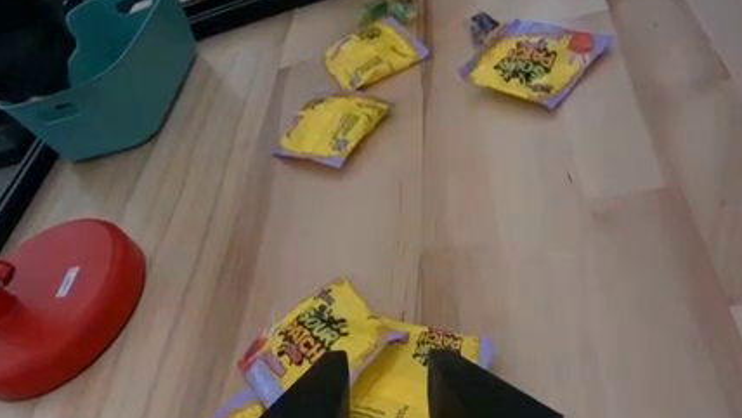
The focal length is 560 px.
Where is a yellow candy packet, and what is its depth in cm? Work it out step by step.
Pixel: (378, 51)
Opposite edges: (331, 74), (412, 33)
Apparent size = √((412 − 331)² + (74 − 33)²) = 91 px
Real size ≈ 7.5 cm
Depth = focal length × real size ÷ apparent size = 560 × 7.5 ÷ 91 = 46.2 cm
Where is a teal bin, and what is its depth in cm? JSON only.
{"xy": [101, 118], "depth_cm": 50.4}
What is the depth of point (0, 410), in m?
0.375
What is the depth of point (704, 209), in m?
0.282
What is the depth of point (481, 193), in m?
0.342
